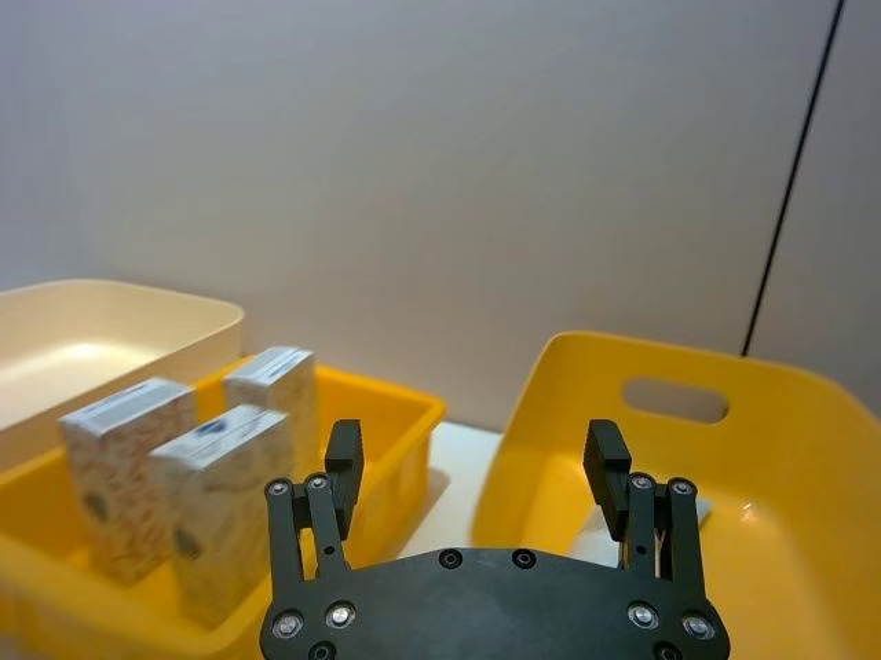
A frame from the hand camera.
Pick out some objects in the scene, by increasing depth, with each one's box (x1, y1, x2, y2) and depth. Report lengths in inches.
1. yellow plastic bin: [0, 364, 445, 660]; 8.5 in
2. patterned cardboard box: [150, 406, 292, 627]; 10.0 in
3. patterned cardboard box: [59, 378, 195, 584]; 10.8 in
4. patterned cardboard box: [224, 346, 321, 481]; 13.7 in
5. yellow plastic bin: [472, 333, 881, 660]; 14.8 in
6. beige plastic bin: [0, 280, 244, 470]; 23.0 in

